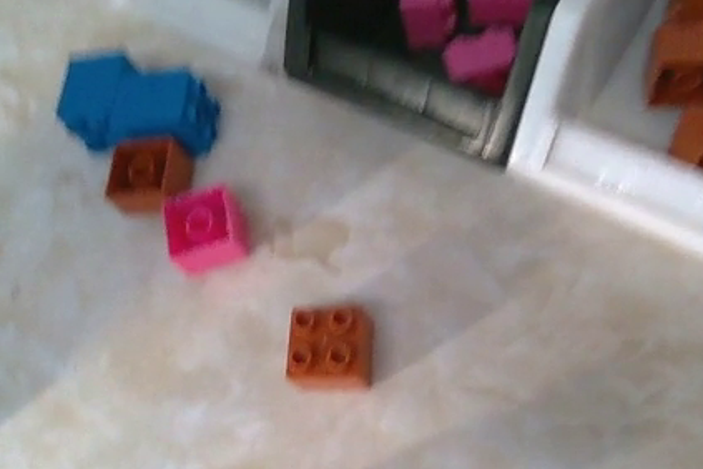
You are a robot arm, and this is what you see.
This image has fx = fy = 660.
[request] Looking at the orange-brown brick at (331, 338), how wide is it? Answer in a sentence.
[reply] The span of the orange-brown brick at (331, 338) from edge to edge is 1.3 inches.
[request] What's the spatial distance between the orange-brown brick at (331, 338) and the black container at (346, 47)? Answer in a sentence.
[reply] A string stretched from the orange-brown brick at (331, 338) to the black container at (346, 47) would measure 5.1 inches.
